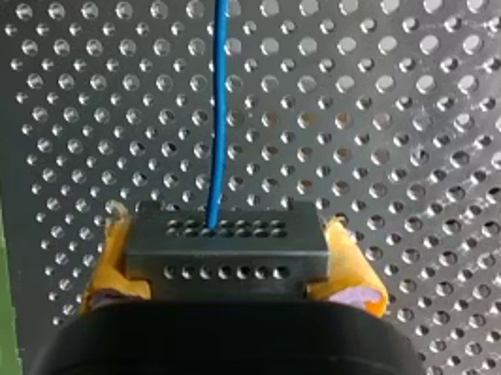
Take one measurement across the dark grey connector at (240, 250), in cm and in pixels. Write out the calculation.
Actual size ≈ 4.1 cm
Opposite edges: (125, 250), (326, 250)
Apparent size = 326 - 125 = 201 px
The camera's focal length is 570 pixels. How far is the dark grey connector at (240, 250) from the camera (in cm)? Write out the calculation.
Depth = focal length * actual size / apparent size = 570 * 4.1 / 201 = 11.6 cm
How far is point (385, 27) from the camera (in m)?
0.286
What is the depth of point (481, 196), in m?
0.306
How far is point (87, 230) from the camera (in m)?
0.369
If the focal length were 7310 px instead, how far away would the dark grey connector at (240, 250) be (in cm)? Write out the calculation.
Depth = focal length * actual size / apparent size = 7310 * 4.1 / 201 = 149.1 cm
